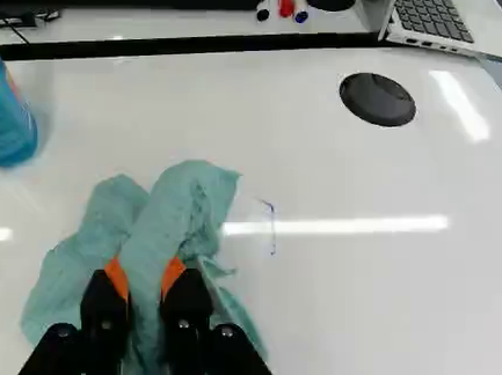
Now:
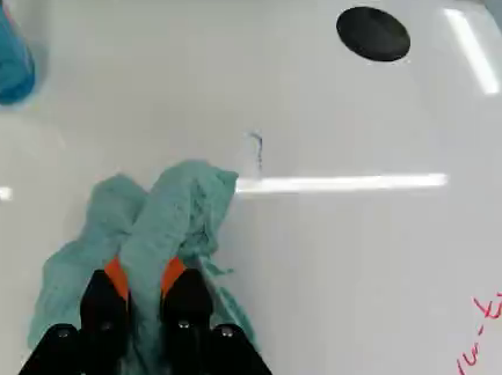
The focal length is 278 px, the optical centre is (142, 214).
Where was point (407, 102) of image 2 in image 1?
[420, 167]
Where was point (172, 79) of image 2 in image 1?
[176, 143]
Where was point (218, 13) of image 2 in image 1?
[221, 80]
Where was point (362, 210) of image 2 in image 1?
[388, 286]
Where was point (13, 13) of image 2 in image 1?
[16, 79]
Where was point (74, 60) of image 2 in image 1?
[78, 124]
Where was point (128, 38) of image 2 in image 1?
[132, 103]
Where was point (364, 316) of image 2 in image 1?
out of view
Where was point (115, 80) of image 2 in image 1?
[118, 144]
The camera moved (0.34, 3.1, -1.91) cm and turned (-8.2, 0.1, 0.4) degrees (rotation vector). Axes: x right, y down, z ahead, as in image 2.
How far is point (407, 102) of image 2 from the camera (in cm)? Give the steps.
Same point in image 1: (420, 167)
Lens distortion: too large to triangulate
Depth ~ 30.1 cm
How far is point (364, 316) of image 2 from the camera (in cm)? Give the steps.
Same point in image 1: out of view, so can't triangulate
Depth ~ 23.6 cm
